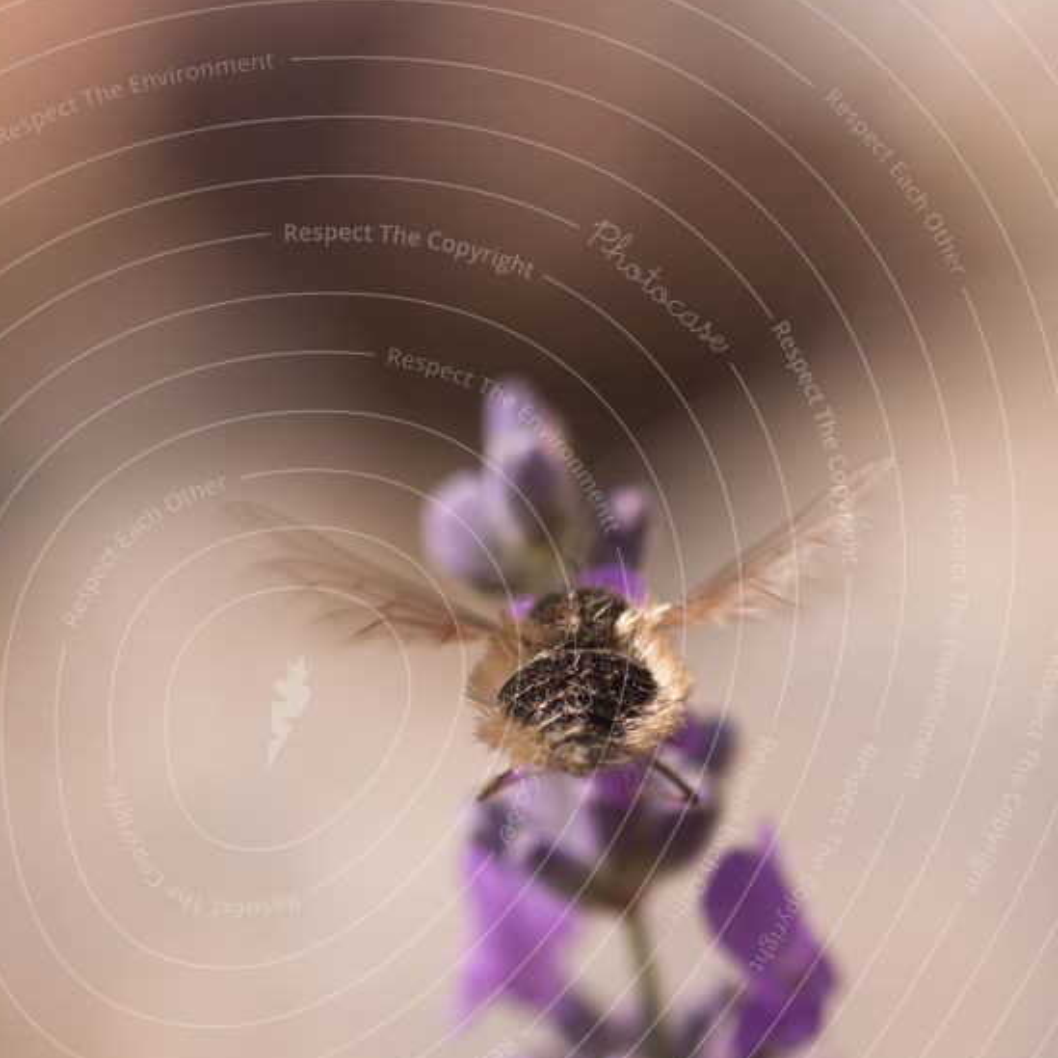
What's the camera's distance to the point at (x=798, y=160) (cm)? 11 cm
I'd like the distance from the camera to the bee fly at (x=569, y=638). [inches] 3 in
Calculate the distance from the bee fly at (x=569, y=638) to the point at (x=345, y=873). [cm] 3 cm
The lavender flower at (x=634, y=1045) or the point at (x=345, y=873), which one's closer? The lavender flower at (x=634, y=1045)
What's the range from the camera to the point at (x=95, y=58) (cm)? 11 cm
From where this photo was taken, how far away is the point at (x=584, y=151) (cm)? 12 cm
